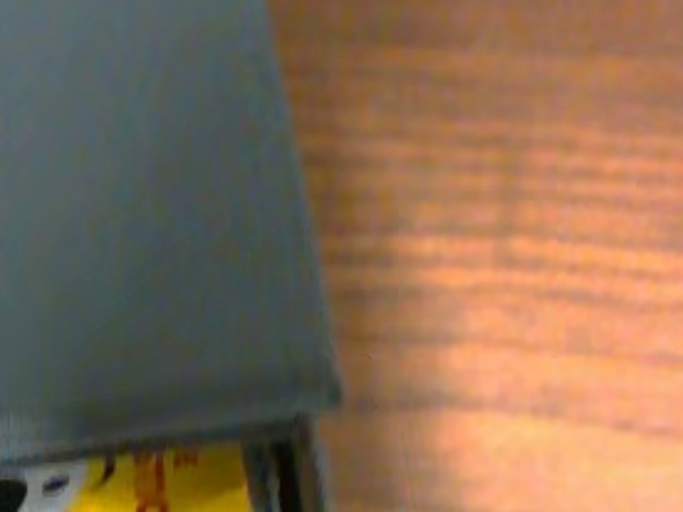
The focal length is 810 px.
distance from camera to the point at (456, 152) in cm? Answer in JSON.
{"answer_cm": 17.5}
distance from camera to the point at (466, 201) in cm? Answer in JSON.
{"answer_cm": 17.6}
distance from camera to the point at (444, 162) in cm? Answer in JSON.
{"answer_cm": 17.5}
distance from camera to the point at (506, 77) in cm? Answer in JSON.
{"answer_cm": 17.5}
distance from camera to the point at (572, 1) in cm? Answer in JSON.
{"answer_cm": 17.7}
